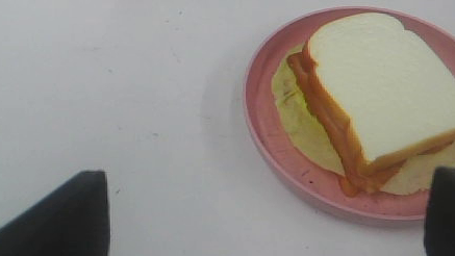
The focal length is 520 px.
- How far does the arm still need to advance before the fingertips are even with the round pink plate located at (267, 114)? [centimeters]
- 27.5 centimeters
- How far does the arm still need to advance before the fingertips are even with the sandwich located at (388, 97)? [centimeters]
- 24.4 centimeters
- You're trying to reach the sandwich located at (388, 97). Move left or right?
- right
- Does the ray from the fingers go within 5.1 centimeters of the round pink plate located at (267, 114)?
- no
